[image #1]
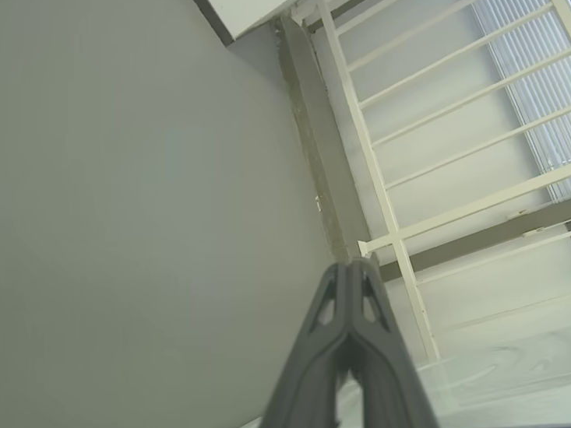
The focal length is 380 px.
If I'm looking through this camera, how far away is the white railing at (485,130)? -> The camera is 1127 mm from the white railing at (485,130).
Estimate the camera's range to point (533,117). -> Depth: 1102 mm.
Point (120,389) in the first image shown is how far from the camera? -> It's about 657 mm away.
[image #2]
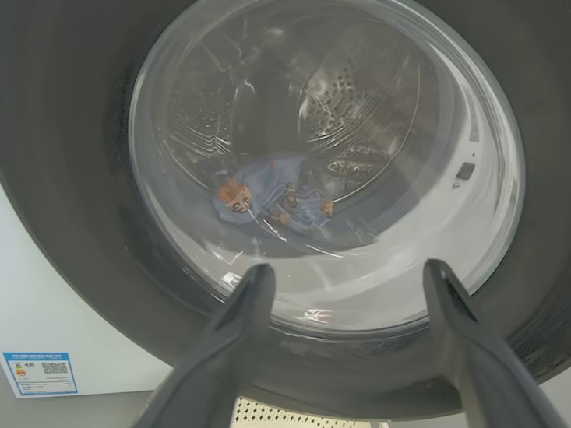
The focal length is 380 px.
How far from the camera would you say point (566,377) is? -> I'd say 728 mm.
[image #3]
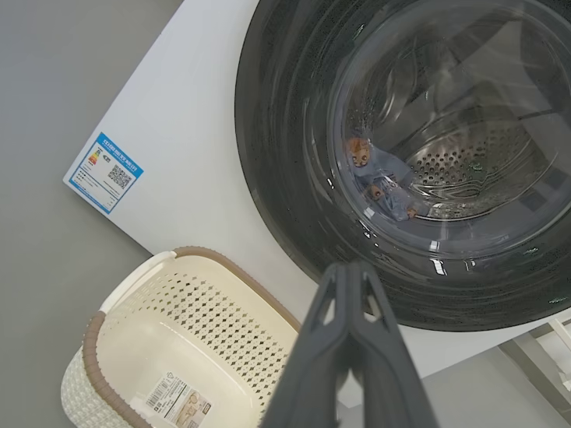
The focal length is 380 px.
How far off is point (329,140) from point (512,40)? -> About 211 mm apart.
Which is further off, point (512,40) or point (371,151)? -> Point (371,151) is more distant.
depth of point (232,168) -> It's roughly 466 mm from the lens.
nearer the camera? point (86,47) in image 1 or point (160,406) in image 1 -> Point (160,406) in image 1 is in front.
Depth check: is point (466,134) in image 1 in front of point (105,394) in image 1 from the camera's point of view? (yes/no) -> no
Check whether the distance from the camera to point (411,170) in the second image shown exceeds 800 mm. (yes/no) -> no
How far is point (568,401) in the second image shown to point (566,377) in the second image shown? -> It's about 59 mm.
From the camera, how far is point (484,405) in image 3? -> 1004 mm from the camera.
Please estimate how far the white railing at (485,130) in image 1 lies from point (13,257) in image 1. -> I get 1192 mm.
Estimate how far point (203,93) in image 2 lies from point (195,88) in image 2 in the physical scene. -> Roughly 10 mm in a straight line.
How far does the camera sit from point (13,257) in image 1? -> About 616 mm.
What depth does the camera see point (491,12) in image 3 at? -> It's about 315 mm away.
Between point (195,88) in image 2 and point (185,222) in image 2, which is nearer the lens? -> Point (195,88) in image 2 is nearer the lens.
